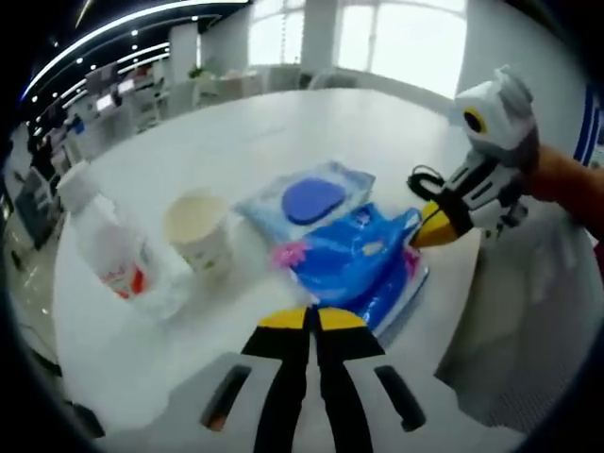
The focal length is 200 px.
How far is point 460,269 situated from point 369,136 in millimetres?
464

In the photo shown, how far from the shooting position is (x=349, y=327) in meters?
0.08

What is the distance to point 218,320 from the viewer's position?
17.3 centimetres

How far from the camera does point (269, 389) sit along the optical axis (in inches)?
1.78

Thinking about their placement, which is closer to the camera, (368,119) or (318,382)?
(318,382)

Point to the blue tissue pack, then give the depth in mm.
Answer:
(354, 264), 151 mm

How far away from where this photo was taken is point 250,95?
2.54 m

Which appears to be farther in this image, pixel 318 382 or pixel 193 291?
pixel 193 291

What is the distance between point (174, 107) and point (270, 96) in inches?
53.39

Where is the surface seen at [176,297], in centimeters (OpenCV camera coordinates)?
(-15.5, 8.8, 18.2)

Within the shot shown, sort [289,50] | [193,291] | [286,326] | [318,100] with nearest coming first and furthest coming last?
1. [286,326]
2. [193,291]
3. [318,100]
4. [289,50]

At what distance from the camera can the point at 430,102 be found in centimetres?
163.0

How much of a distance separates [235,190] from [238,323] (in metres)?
0.22

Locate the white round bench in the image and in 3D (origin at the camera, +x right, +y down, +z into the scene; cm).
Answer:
(283, 124), at (-8.4, -30.9, 57.9)

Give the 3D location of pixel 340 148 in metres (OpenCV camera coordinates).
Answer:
(0.074, -0.179, 0.464)

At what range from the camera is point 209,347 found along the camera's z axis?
150mm

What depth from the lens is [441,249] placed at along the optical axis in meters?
0.26

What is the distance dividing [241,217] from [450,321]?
1.038ft

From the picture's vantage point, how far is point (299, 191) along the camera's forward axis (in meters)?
0.31
